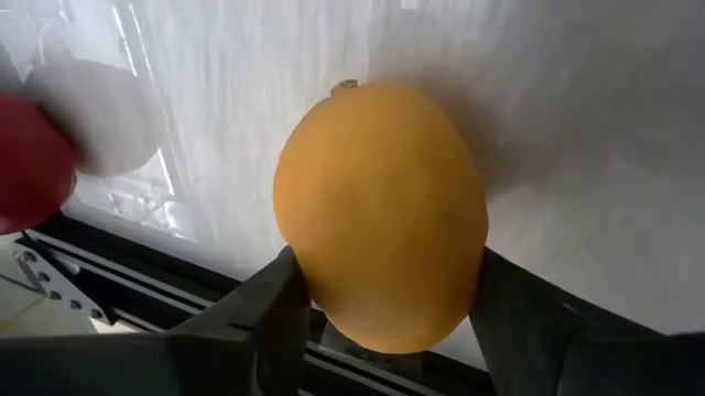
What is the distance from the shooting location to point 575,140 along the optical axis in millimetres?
110

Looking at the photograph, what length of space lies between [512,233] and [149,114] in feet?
0.568

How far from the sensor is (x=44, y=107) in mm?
200

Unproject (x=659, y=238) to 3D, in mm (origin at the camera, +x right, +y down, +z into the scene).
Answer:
(100, 12, 116)

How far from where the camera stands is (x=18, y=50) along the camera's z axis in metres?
0.182

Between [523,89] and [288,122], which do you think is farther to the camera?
[288,122]

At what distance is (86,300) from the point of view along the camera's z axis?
0.236 metres

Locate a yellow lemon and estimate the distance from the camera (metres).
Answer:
[379, 215], 0.078 metres

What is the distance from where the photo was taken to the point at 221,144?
0.544 feet

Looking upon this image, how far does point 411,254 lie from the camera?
79 mm

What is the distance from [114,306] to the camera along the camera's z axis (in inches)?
9.43

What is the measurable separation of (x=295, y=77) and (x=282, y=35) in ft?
0.049

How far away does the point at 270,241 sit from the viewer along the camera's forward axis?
0.190 meters

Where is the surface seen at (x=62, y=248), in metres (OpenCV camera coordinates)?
(-0.197, 0.031, 0.237)

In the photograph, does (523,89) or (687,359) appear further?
(523,89)

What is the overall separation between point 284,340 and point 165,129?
0.142 metres

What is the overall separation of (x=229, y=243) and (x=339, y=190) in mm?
145

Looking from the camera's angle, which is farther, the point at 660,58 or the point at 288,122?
the point at 288,122
